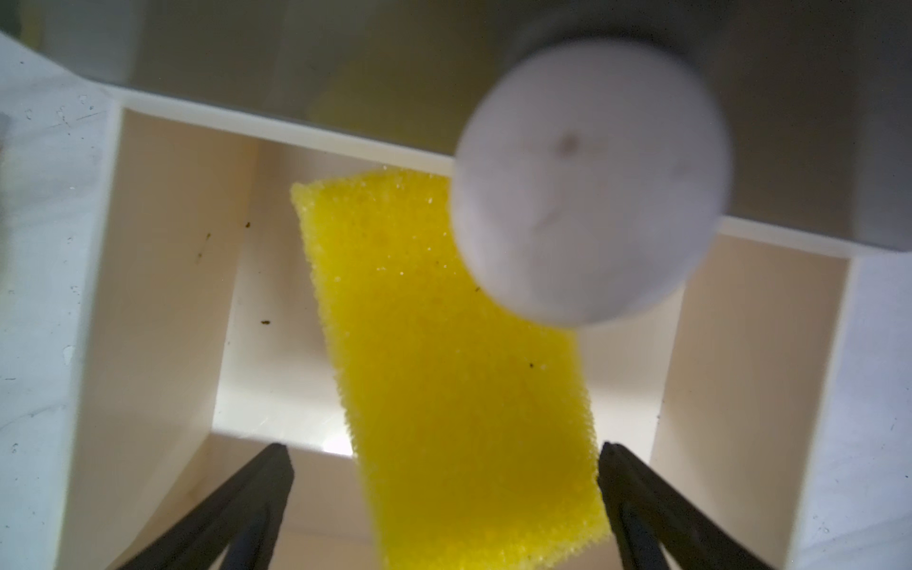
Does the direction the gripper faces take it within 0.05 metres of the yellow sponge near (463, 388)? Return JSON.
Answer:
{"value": true}
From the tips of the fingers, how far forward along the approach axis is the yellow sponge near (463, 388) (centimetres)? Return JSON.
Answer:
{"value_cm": 0.6}
